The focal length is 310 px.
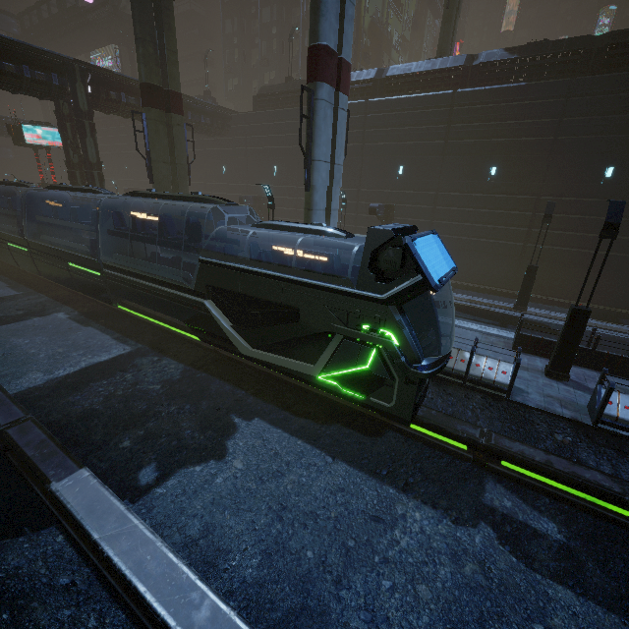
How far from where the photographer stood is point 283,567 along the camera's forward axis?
19.0 ft

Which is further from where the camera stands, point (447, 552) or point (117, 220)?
point (117, 220)

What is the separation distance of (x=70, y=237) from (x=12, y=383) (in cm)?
1255

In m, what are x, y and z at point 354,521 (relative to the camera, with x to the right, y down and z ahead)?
(0.85, 4.41, 6.70)

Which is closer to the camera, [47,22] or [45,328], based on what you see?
[45,328]

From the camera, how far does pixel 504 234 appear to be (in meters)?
20.5

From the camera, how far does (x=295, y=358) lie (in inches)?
380

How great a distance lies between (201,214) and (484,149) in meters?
17.9

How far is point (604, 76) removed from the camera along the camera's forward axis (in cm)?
1627

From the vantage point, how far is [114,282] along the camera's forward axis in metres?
13.8

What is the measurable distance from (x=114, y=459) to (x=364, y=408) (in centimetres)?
694

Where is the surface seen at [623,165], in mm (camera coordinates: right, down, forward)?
(16631, -8011, 16922)

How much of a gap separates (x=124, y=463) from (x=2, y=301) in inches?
652

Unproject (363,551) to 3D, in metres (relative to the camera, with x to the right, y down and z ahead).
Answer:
(0.95, 4.63, 6.13)

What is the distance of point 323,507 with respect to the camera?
696cm

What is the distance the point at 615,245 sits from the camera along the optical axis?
1780cm

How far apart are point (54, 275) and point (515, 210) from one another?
91.1ft

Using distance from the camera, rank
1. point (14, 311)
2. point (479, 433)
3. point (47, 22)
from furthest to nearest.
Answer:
1. point (47, 22)
2. point (14, 311)
3. point (479, 433)

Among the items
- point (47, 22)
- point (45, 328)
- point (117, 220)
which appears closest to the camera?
point (117, 220)

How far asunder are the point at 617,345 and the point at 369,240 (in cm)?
1354

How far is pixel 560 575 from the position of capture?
5922 mm

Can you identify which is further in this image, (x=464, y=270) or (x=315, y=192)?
(x=464, y=270)

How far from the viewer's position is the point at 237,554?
5969mm
